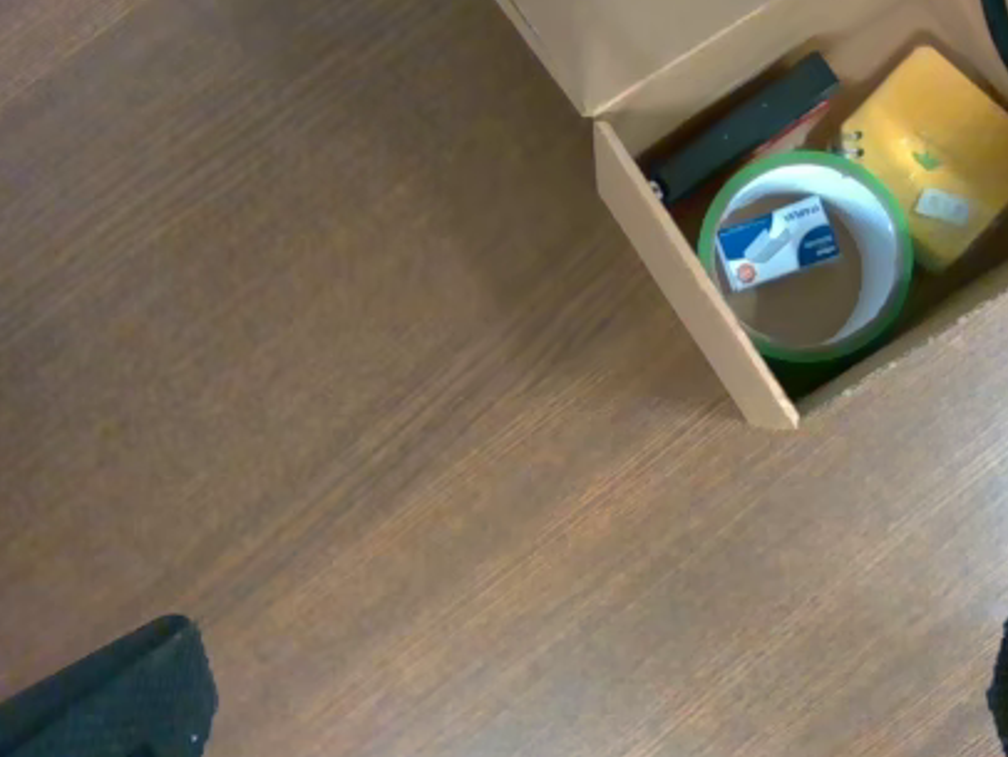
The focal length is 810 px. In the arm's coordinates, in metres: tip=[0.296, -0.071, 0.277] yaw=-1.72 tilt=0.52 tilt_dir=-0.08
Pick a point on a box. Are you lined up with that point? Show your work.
Box: pixel (664, 8)
Where the gripper would land: (633, 478)
Gap right in the picture: about 0.010 m
Gap up in the picture: about 0.180 m
Picture right, in the arm's axes = (cos(yaw), sin(yaw)) = (cos(-1.72), sin(-1.72)) = (-0.149, -0.989)
Picture up, in the arm's axes = (-sin(yaw), cos(yaw)) = (0.989, -0.149)
Move = gap right * picture right + gap up * picture up = 0.010 * (-0.149, -0.989) + 0.180 * (0.989, -0.149) = (0.177, -0.037) m
Goal = tip + move = (0.296, -0.071) + (0.177, -0.037) = (0.473, -0.108) m
Length of the move = sqrt(0.177^2 + (-0.037)^2) = 0.181 m
Lined up (within 0.02 m)? 0.181 >= 0.02, so no
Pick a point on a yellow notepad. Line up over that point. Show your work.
Yellow notepad: pixel (954, 155)
Where the gripper would land: (633, 478)
Gap right in the picture: about 0.145 m
Gap up in the picture: about 0.150 m
Picture right, in the arm's axes = (cos(yaw), sin(yaw)) = (cos(-1.72), sin(-1.72)) = (-0.149, -0.989)
Picture up, in the arm's axes = (-sin(yaw), cos(yaw)) = (0.989, -0.149)
Move = gap right * picture right + gap up * picture up = 0.145 * (-0.149, -0.989) + 0.150 * (0.989, -0.149) = (0.127, -0.166) m
Goal = tip + move = (0.296, -0.071) + (0.127, -0.166) = (0.423, -0.237) m
Length of the move = sqrt(0.127^2 + (-0.166)^2) = 0.209 m
Lined up already (within 0.02 m)? 0.209 >= 0.02, so no
